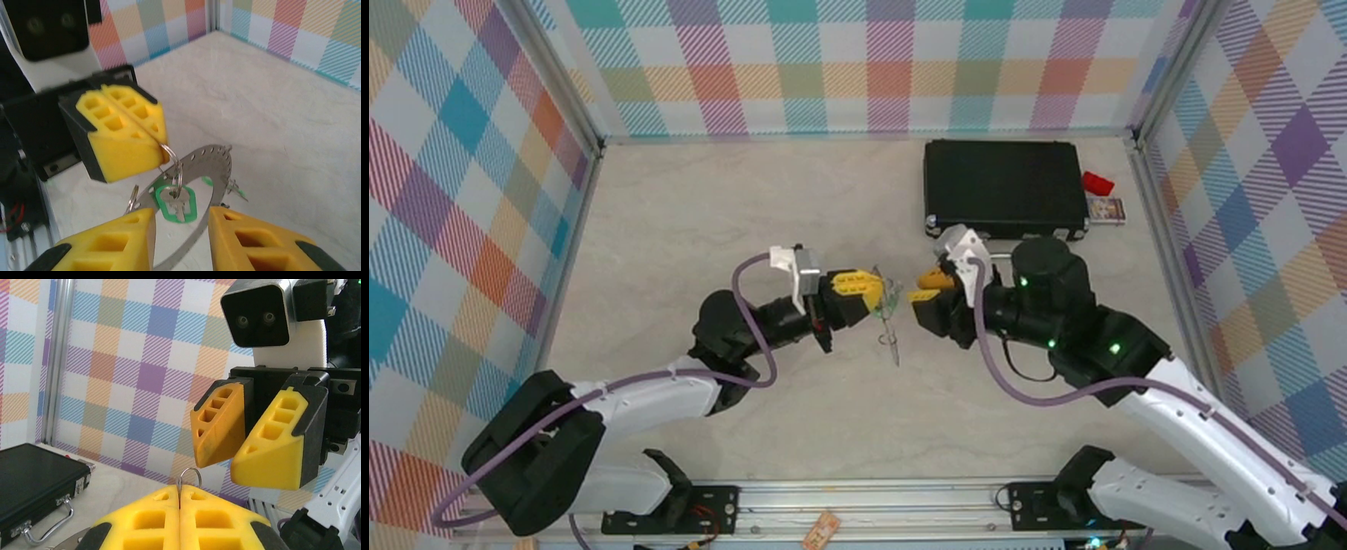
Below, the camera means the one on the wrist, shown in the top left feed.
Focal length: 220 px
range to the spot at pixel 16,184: 40.8 centimetres
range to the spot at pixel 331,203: 37.0 centimetres
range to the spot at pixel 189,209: 13.5 centimetres
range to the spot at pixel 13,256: 38.2 centimetres
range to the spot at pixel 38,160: 15.1 centimetres
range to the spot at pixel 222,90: 59.6 centimetres
